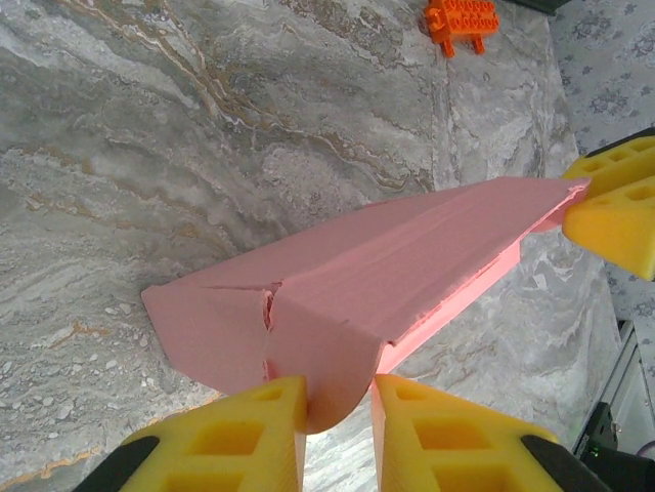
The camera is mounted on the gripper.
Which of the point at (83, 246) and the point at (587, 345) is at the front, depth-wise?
The point at (83, 246).
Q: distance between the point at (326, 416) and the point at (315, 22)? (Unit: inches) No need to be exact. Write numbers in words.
Ten inches.
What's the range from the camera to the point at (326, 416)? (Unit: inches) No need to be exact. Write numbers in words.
Four inches.
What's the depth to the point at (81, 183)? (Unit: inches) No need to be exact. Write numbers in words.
Seven inches.
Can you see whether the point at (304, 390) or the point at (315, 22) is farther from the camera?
The point at (315, 22).
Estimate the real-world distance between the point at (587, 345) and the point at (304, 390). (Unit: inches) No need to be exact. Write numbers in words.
Twenty-three inches.
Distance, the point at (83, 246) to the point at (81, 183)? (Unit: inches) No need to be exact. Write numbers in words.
One inch.
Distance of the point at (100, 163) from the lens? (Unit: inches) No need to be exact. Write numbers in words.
Seven inches.
